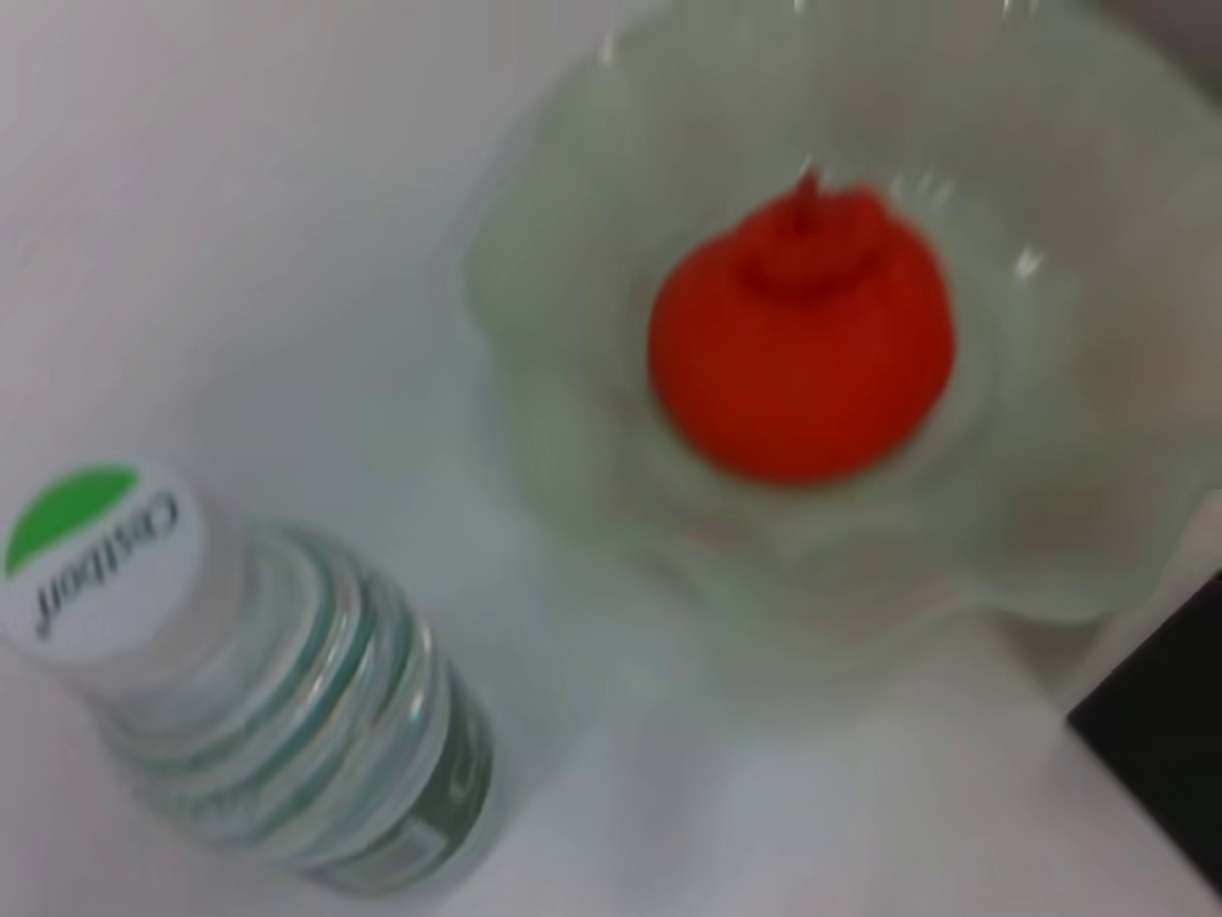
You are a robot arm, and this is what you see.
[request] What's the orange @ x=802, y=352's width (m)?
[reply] 0.086
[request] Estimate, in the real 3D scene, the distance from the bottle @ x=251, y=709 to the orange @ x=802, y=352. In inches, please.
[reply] 6.9
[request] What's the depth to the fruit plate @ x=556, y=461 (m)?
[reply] 0.308
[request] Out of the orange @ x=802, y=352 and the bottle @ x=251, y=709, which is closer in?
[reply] bottle
